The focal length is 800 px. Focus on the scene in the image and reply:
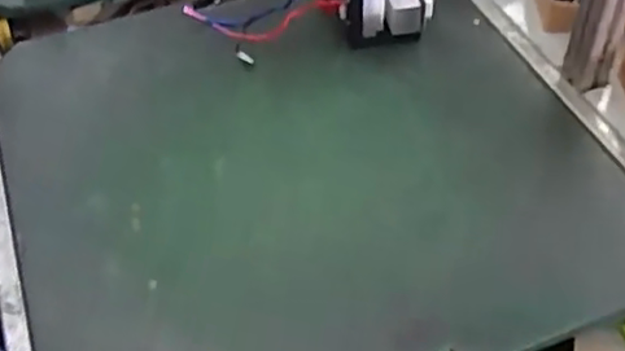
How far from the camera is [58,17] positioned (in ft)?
3.834

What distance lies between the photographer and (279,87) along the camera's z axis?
967 millimetres

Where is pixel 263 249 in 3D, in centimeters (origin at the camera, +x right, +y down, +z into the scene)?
(-4.9, 7.3, 81.9)

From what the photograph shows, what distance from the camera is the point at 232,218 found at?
0.861 metres

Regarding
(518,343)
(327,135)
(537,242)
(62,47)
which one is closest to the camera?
(518,343)

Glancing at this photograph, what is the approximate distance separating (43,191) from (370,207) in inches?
13.48

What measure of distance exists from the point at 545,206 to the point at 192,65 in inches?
18.35

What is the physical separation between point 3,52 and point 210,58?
30.4 centimetres

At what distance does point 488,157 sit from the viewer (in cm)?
88.7

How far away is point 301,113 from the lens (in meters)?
0.948

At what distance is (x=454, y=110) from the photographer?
37.04 inches

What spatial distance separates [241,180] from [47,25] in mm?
468

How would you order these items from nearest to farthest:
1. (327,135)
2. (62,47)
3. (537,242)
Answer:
(537,242) < (327,135) < (62,47)

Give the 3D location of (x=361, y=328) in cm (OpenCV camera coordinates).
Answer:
(4.4, 13.7, 74.2)

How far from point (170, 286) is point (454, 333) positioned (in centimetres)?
27.1

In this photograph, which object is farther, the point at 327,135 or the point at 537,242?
the point at 327,135

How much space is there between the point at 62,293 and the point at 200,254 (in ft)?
0.448

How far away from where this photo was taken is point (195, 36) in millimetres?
1026

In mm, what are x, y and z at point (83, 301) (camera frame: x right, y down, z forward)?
(-211, 115, 754)

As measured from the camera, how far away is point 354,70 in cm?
97.8

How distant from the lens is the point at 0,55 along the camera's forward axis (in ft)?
3.596

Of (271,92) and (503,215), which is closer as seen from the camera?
(503,215)

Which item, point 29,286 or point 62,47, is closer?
point 29,286
